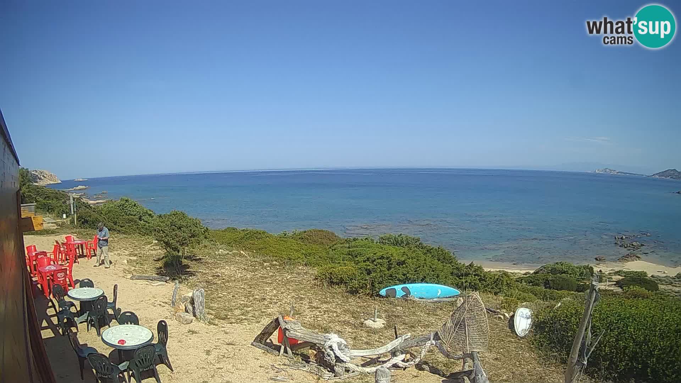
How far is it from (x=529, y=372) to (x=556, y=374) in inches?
19.7

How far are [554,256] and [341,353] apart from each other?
26.1 meters

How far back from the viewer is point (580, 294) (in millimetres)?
12773

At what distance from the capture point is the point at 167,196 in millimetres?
73938

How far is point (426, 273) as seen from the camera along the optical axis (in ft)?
41.2

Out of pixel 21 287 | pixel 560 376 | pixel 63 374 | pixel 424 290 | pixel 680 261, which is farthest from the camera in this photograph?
pixel 680 261

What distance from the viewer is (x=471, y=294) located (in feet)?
19.3

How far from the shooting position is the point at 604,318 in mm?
6895

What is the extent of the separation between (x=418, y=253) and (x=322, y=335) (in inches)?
385

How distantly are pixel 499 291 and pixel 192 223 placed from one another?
34.2 ft

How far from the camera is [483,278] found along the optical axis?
13.0m

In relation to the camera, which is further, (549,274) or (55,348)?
(549,274)

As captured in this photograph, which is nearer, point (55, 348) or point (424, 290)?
point (55, 348)

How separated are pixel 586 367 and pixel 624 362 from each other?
0.60 meters

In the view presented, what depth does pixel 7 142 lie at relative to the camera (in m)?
2.56

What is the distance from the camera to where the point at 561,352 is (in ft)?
23.8

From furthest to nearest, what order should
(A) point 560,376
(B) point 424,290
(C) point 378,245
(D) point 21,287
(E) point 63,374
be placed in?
(C) point 378,245 → (B) point 424,290 → (A) point 560,376 → (E) point 63,374 → (D) point 21,287

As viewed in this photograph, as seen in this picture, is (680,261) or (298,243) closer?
(298,243)

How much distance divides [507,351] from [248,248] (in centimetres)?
1171

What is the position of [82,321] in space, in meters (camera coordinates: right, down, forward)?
(-4.66, 2.35, 6.60)

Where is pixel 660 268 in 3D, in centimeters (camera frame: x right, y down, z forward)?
(1907, 461, 2172)

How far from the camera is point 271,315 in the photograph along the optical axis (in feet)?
29.1

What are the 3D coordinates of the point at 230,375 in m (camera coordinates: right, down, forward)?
(-1.73, 2.90, 5.76)
